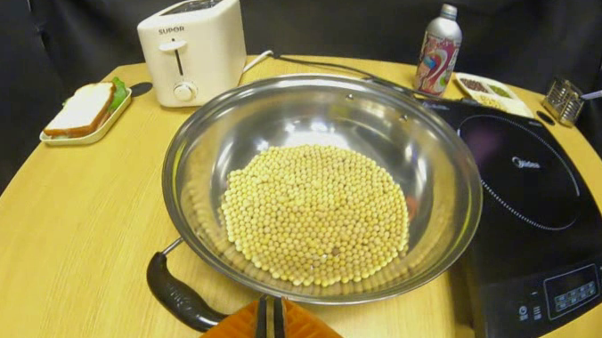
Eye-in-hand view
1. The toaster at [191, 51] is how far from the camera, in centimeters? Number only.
31.0
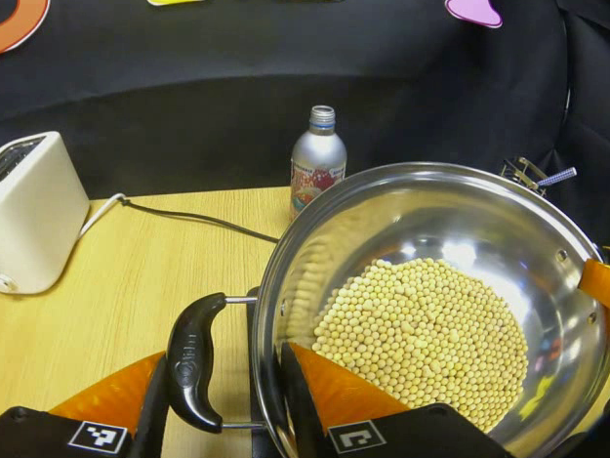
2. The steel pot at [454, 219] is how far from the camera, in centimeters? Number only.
24.2
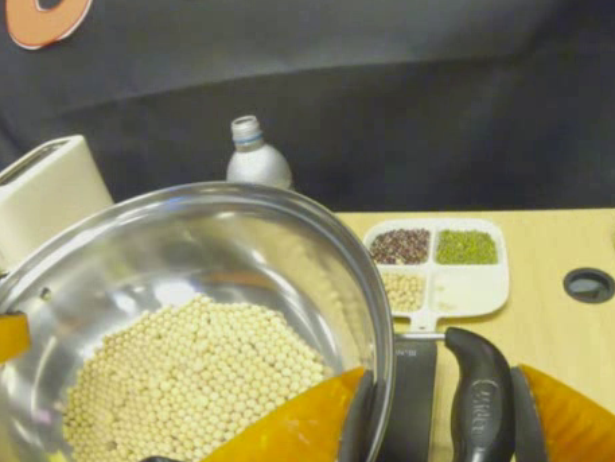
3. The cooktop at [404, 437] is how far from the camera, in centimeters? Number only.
23.3
